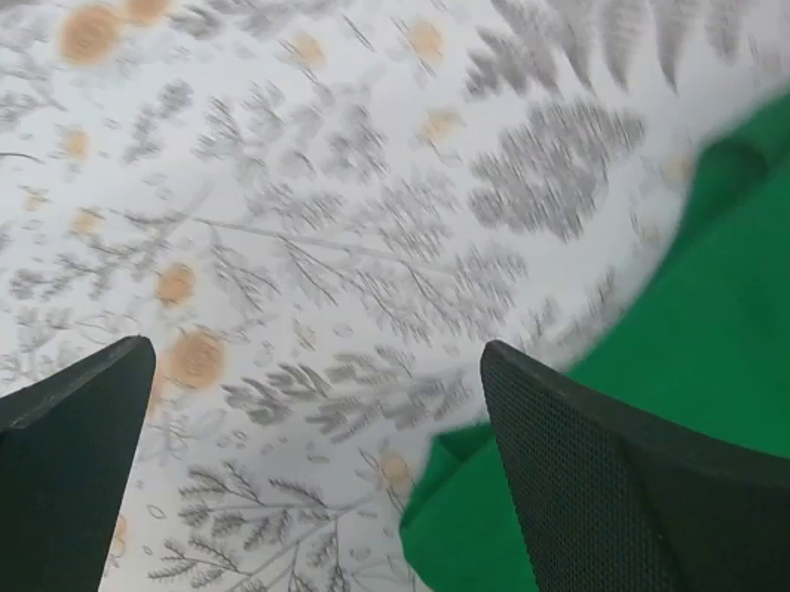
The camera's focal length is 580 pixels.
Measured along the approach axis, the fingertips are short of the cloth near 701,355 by 32 mm.
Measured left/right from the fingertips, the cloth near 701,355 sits 140 mm to the right.
